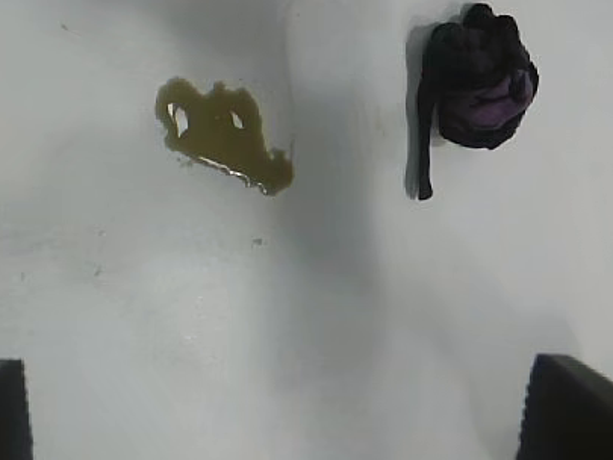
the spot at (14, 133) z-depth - 11 in.
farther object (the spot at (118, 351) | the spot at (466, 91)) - The spot at (466, 91).
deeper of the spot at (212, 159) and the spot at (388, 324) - The spot at (388, 324).
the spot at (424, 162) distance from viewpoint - 15 in.
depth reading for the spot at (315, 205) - 14 in.
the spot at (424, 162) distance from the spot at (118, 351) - 7 in.
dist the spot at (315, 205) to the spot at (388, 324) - 3 in.
